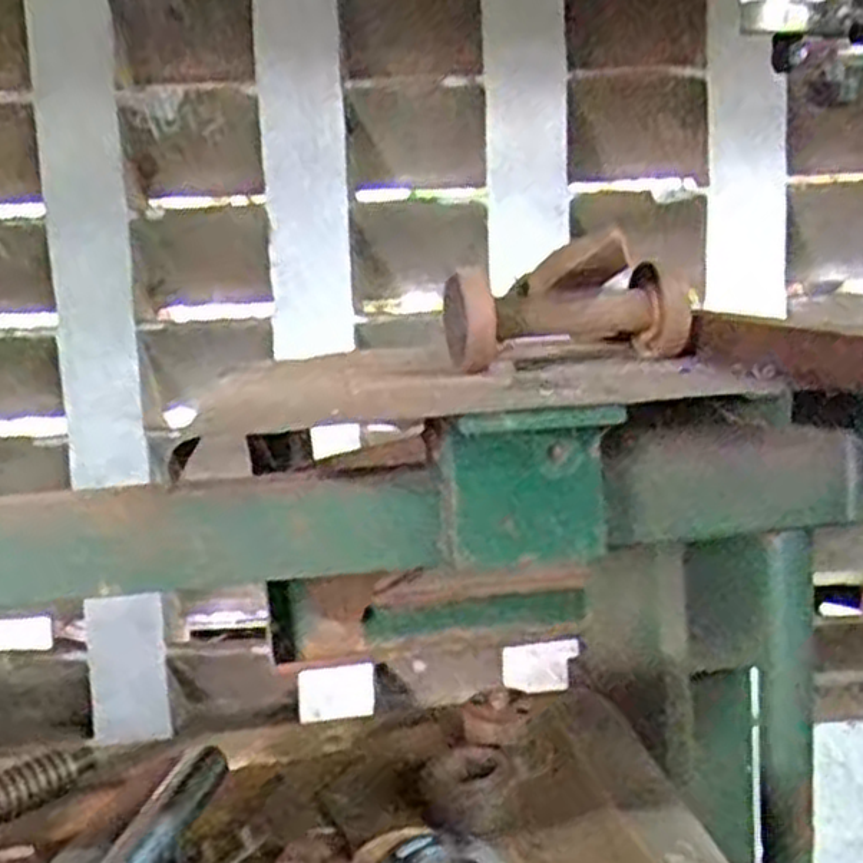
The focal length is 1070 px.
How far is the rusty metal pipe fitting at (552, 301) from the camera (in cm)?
62.6
